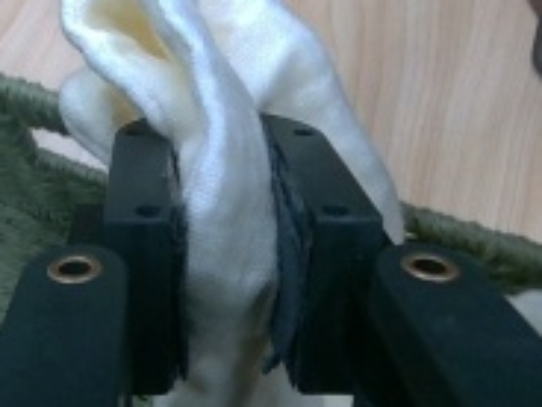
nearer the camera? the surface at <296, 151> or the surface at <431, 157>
Closer: the surface at <296, 151>
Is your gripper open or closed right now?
Closed on white fabric
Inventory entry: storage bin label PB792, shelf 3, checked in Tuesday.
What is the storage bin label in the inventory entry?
PB792
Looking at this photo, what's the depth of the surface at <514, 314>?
Looks like 72 millimeters.
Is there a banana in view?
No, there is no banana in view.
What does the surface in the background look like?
It is a light wood-grain surface, with a green woven basket-like item in front of it.
